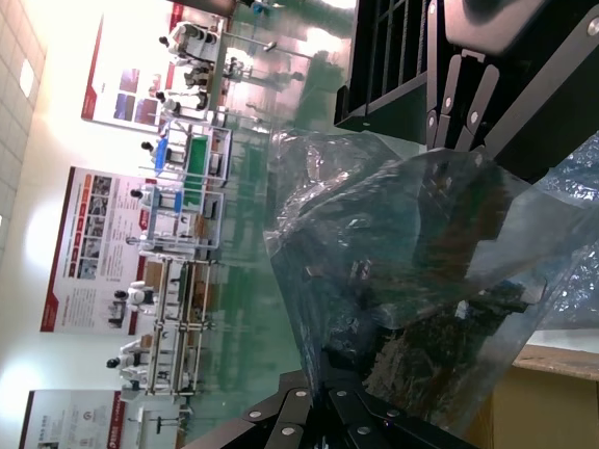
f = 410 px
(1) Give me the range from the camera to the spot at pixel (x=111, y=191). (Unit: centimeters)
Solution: about 628 cm
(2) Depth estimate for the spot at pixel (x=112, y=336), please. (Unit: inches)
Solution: about 247 in
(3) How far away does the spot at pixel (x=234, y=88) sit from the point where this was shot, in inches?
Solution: about 247 in
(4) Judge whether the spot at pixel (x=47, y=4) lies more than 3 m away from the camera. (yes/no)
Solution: yes
